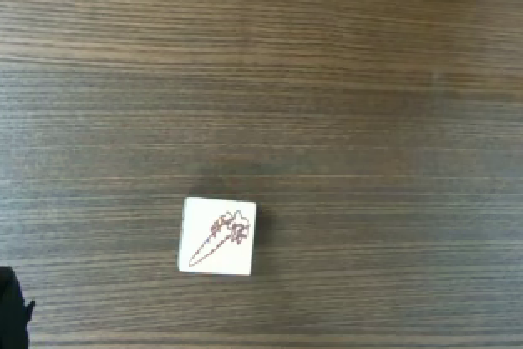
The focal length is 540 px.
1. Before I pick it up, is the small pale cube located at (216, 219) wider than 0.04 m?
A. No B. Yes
A
